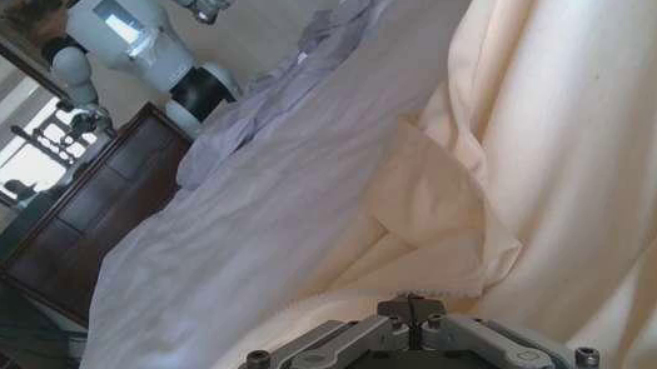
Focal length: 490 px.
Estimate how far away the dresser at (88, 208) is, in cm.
250.6
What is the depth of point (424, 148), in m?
0.291
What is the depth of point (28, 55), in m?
2.767
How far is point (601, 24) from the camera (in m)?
0.269
